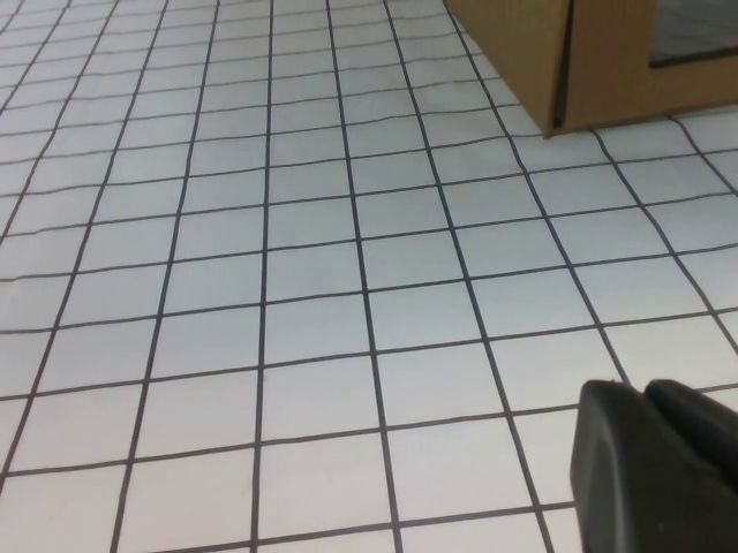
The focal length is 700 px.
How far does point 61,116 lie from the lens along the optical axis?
0.496 metres

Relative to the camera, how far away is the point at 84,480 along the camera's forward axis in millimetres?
265

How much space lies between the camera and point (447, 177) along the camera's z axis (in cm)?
39.0

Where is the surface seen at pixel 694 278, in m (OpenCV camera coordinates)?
(0.143, -0.002, 0.312)

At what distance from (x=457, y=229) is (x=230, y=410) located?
5.78 inches

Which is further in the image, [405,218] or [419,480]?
[405,218]

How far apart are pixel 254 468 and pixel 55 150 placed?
0.980ft

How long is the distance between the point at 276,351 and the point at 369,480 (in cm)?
7.8

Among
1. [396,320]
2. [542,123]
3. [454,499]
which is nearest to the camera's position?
[454,499]

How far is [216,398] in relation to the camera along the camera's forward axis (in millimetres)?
288

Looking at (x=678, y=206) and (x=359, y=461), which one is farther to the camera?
(x=678, y=206)

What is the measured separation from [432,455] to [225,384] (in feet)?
0.306

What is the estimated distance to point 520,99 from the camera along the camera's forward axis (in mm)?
442

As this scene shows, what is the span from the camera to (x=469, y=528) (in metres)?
0.235

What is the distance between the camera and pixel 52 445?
0.279m

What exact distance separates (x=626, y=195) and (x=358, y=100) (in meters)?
0.193

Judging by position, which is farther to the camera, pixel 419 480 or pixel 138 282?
pixel 138 282

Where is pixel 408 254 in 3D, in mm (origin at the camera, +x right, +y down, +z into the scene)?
(19, -15, 344)

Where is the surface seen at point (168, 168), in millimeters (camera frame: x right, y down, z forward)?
(-123, -70, 428)

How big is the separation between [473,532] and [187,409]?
4.88 inches

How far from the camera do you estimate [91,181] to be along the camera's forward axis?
42.6 centimetres

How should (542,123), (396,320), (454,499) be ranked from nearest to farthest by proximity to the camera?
(454,499), (396,320), (542,123)

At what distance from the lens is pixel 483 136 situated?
16.53 inches
